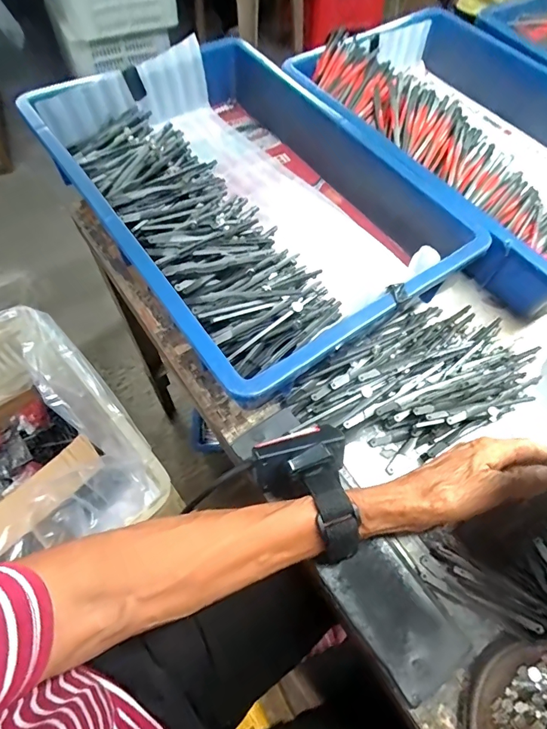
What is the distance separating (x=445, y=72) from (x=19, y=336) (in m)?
0.827

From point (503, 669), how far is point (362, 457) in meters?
0.167

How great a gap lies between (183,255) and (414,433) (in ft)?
0.826

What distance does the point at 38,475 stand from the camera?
758 millimetres

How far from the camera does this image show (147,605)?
241mm

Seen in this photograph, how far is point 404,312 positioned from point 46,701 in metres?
0.411

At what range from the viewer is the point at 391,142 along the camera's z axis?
0.470 m

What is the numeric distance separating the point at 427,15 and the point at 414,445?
602 mm

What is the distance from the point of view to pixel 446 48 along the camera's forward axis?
0.624 meters

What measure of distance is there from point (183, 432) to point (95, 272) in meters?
0.451

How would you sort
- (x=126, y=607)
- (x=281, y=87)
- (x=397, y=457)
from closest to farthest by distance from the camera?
1. (x=126, y=607)
2. (x=397, y=457)
3. (x=281, y=87)

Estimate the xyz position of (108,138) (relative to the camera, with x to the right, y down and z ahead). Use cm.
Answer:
(-17.7, -24.4, 45.4)

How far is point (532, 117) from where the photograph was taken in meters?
0.712

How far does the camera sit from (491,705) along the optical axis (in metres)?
0.276

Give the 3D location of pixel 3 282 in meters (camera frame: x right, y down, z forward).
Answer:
(-0.733, -0.223, 1.144)

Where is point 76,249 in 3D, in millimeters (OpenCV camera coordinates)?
(-529, -308, 1131)

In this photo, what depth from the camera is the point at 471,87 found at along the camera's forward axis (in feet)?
2.238

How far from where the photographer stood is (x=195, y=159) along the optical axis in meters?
0.422

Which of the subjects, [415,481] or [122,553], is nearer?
[122,553]

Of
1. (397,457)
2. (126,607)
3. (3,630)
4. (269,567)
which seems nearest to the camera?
(3,630)

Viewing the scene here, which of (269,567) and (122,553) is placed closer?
(122,553)

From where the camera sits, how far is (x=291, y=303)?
34.4cm

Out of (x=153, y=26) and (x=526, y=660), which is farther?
(x=153, y=26)
